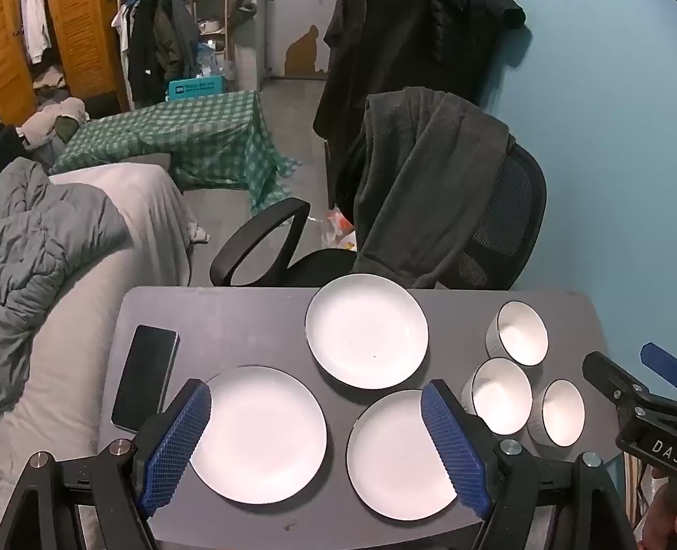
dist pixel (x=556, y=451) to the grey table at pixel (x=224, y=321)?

56.0 cm

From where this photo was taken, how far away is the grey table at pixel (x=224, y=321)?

41.5 cm

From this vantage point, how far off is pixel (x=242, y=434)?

32.8 cm

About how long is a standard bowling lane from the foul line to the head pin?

It is about 18 metres (60 feet) long.

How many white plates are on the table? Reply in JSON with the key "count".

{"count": 3}

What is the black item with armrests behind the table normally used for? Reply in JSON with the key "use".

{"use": "sitting on"}

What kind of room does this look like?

A lived-in bedroom

